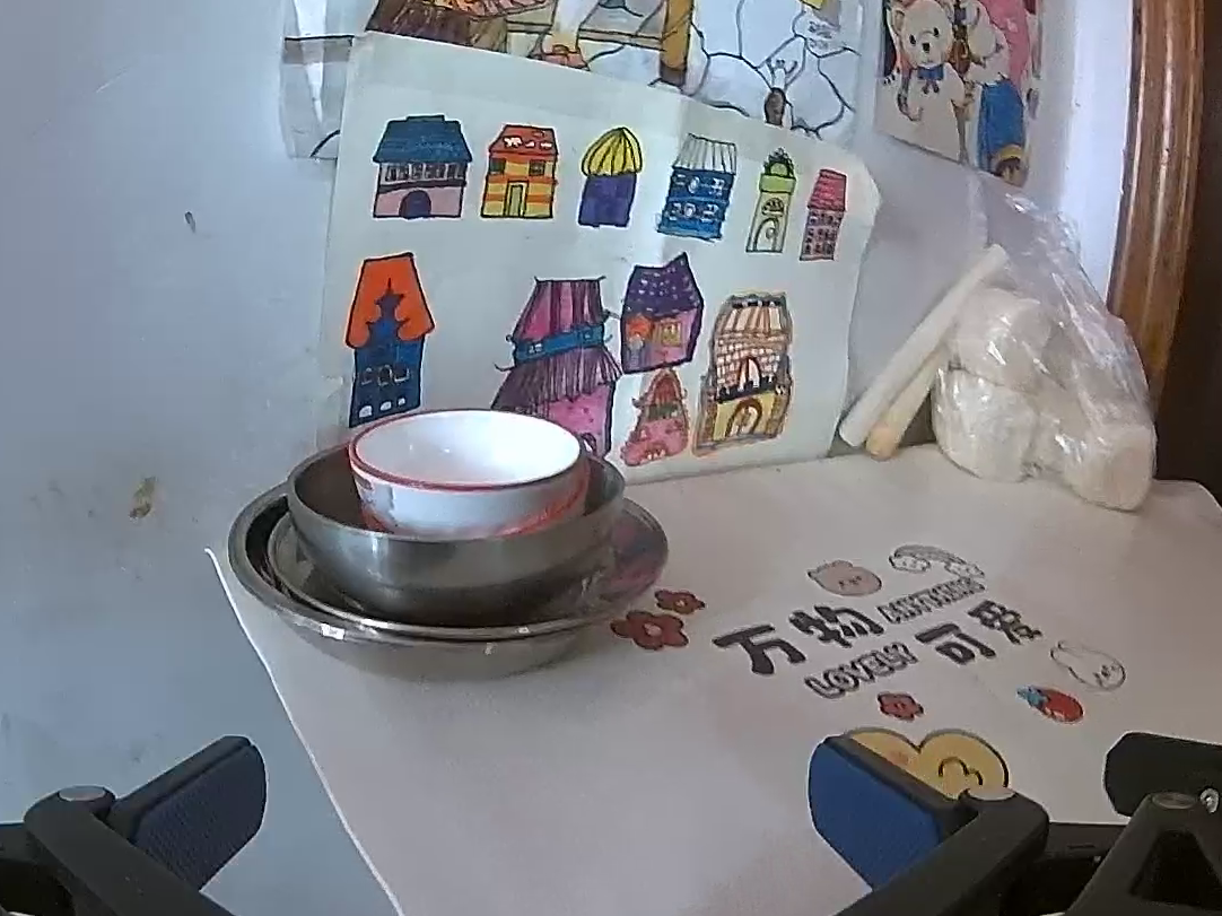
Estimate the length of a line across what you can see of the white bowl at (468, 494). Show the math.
Actual size ≈ 8.4 cm
Opposite edges: (352, 474), (587, 474)
Size in the image = 587 - 352 = 235 px
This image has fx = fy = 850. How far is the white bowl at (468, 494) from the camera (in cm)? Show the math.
Distance = focal length * actual size / size in the image = 850 * 8.4 / 235 = 30.4 cm
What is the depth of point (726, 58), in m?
0.420
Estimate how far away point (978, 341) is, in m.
0.560
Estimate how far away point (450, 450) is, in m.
0.335
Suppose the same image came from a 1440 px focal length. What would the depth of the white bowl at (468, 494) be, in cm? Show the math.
Distance = focal length * actual size / size in the image = 1440 * 8.4 / 235 = 51.5 cm
